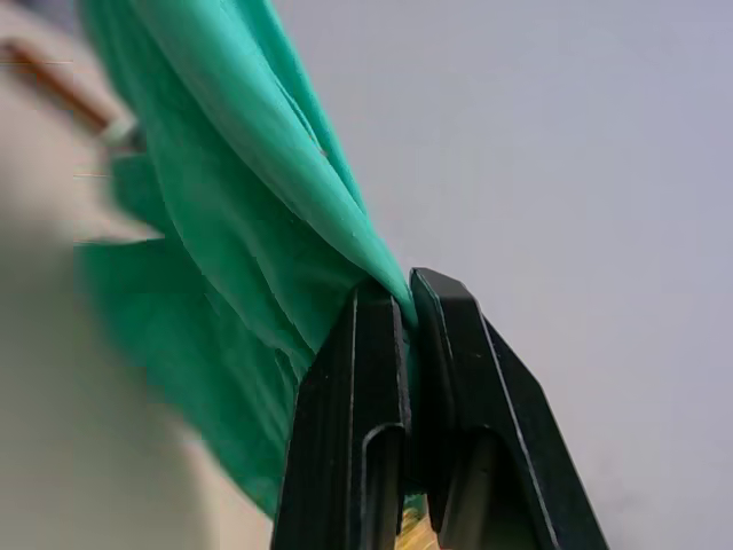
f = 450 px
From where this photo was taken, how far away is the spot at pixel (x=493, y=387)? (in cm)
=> approx. 6.2 cm
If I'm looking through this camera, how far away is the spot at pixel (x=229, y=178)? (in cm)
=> approx. 9.5 cm
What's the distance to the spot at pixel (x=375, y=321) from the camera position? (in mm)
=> approx. 69 mm
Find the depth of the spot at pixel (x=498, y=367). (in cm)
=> approx. 6.5 cm
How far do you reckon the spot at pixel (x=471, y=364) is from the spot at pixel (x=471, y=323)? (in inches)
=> approx. 0.3 in
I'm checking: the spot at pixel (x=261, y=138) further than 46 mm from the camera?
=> yes
